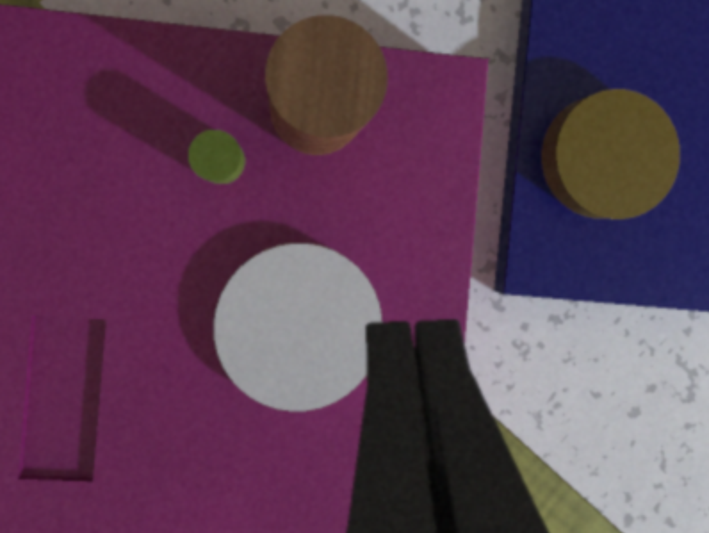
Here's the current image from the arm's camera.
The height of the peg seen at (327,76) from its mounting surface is 0.048 m.
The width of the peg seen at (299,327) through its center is 0.048 m.
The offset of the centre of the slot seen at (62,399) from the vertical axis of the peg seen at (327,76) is 0.111 m.
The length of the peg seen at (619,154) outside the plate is 0.012 m.
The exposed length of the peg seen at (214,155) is 0.018 m.
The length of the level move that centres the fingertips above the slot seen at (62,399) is 0.089 m.
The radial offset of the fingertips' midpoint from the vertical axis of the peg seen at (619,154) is 0.096 m.
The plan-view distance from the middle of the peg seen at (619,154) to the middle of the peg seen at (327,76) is 0.098 m.
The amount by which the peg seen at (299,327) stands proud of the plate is 0.007 m.
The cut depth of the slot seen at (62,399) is 0.003 m.
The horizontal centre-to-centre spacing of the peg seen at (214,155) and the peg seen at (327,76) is 0.032 m.
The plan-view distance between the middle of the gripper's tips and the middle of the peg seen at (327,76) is 0.059 m.
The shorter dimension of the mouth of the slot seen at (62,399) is 0.021 m.
